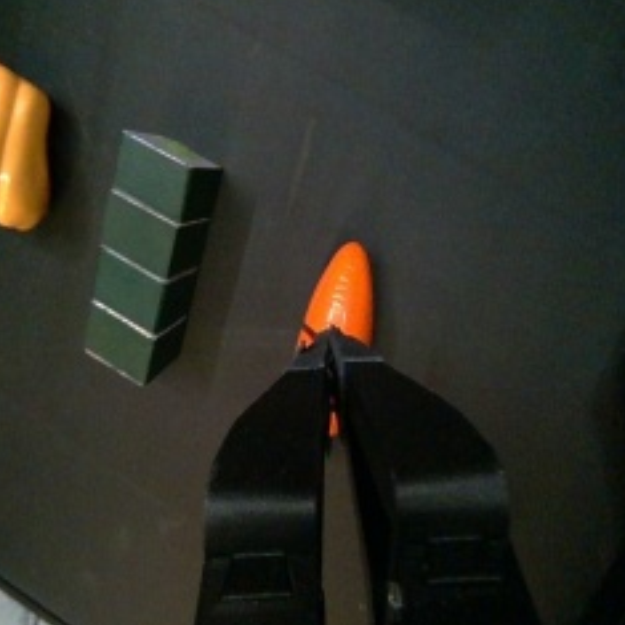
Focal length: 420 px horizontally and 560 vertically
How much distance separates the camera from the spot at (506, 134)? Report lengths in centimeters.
~18.8 centimeters.

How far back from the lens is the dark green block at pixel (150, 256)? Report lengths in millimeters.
~193 millimeters.

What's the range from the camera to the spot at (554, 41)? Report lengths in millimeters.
~177 millimeters.

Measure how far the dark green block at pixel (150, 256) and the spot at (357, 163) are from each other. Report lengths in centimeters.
~10.4 centimeters.

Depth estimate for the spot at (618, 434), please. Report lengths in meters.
~0.200 meters.

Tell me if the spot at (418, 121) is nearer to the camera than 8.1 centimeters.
No.

